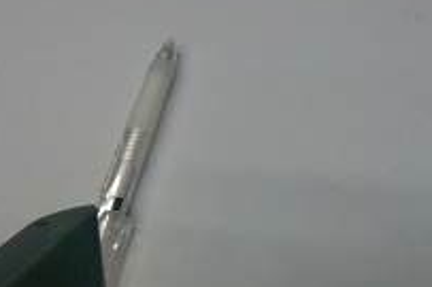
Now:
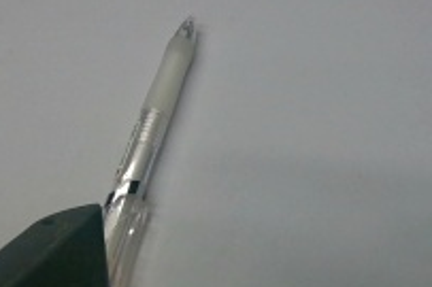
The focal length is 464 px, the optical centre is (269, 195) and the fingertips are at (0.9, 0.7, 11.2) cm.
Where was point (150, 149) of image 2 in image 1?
[133, 167]
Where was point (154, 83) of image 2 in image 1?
[136, 104]
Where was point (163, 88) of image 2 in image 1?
[145, 108]
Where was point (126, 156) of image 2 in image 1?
[110, 174]
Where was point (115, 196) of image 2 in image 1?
[100, 212]
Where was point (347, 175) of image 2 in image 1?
[330, 187]
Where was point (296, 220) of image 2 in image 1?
[279, 230]
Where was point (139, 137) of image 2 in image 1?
[122, 156]
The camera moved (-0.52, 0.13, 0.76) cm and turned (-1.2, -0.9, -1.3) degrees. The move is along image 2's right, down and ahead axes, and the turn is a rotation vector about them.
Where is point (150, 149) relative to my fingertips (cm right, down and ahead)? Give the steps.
Same point in image 1: (133, 167)
Lens distortion: small
With the camera's turn undone = (133, 167) rotated by (1.2, 0.9, 1.3) degrees = (141, 154)
Shift in x = 141 − 150 = -9 px, too small to triangulate
Depth by eye ≈ 17.6 cm
Right of the camera = (x − centre x) × depth ÷ focal length = (150 − 269) × 17.6 ÷ 464 = -4.5 cm
Down from the camera = (y − centre y) × depth ÷ focal length = (149 − 195) × 17.6 ÷ 464 = -1.7 cm
Offset = (right, down, depth) − fingertips = (-4.5, -1.7, 17.6) − (0.9, 0.7, 11.2) = (-5.4, -2.4, 6.4) cm
If I closed now, would that point be between the fingertips? no
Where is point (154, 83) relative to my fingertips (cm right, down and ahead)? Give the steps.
Same point in image 1: (136, 104)
Lens distortion: small
With the camera's turn undone = (136, 104) rotated by (1.2, 0.9, 1.3) degrees = (145, 91)
Shift in x = 145 − 154 = -9 px, too small to triangulate
Depth by eye ≈ 18.9 cm
Right of the camera = (x − centre x) × depth ÷ focal length = (154 − 269) × 18.9 ÷ 464 = -4.7 cm
Down from the camera = (y − centre y) × depth ÷ focal length = (83 − 195) × 18.9 ÷ 464 = -4.6 cm
Offset = (right, down, depth) − fingertips = (-4.7, -4.6, 18.9) − (0.9, 0.7, 11.2) = (-5.6, -5.3, 7.7) cm
If I closed now, would that point be between the fingertips? no
